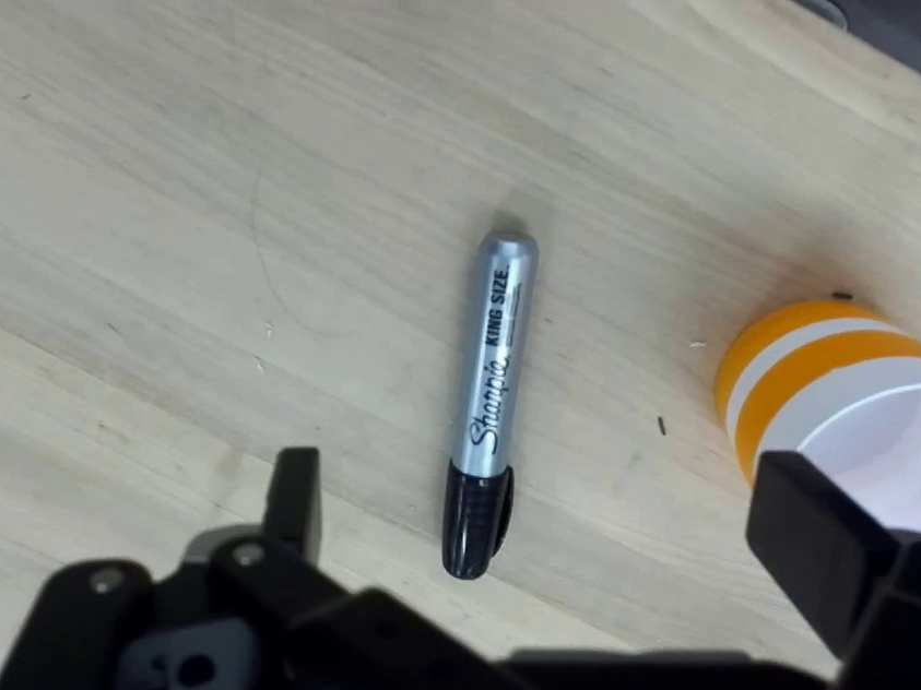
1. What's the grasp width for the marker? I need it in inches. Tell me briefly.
The marker: about 0.8 in.
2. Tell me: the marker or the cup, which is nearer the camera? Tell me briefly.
The cup is in front.
